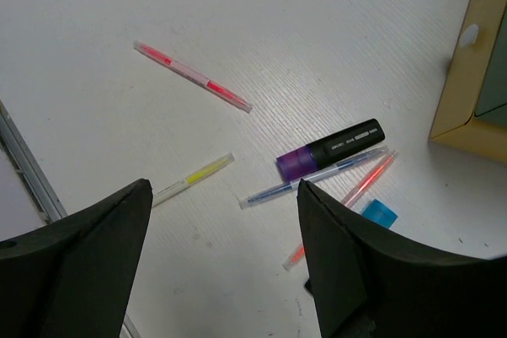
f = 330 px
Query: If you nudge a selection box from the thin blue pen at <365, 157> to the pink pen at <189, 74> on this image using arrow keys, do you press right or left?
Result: left
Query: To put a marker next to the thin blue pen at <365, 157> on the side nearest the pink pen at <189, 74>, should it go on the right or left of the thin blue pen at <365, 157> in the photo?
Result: left
